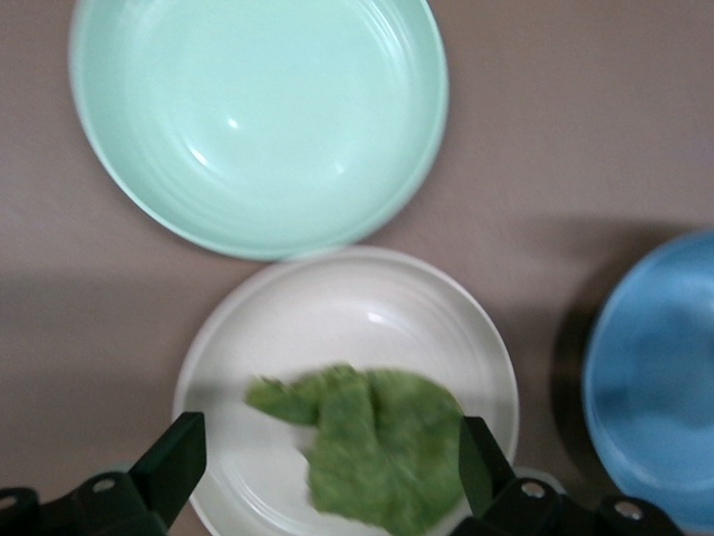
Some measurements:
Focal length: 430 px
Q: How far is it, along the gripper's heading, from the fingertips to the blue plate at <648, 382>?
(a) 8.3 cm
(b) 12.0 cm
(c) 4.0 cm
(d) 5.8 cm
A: (b)
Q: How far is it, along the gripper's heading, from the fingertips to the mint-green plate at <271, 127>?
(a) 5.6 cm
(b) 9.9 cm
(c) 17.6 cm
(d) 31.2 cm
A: (b)
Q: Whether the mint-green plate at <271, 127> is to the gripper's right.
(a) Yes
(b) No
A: (b)
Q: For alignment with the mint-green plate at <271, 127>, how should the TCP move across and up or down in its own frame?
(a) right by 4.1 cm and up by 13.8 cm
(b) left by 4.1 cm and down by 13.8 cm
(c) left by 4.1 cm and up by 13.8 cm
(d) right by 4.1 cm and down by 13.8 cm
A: (c)
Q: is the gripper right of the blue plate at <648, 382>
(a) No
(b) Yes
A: (a)
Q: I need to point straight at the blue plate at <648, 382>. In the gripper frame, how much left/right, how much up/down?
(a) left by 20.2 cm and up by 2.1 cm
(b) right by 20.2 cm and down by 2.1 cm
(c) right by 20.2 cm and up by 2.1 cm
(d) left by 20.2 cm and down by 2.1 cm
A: (b)
